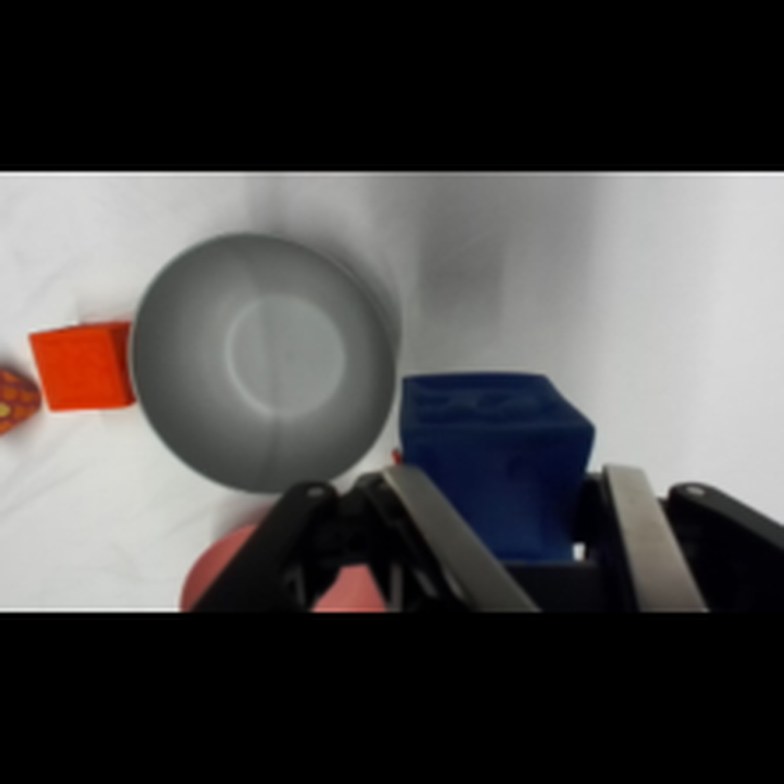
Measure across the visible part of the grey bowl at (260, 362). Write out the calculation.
Real size ≈ 17.2 cm
Edge pixels: (140, 304), (384, 426)
Size in the image = √((384 - 140)² + (426 - 304)²) = 273 px
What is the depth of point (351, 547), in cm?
10.9
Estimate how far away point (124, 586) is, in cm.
38.4
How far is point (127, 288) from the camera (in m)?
0.319
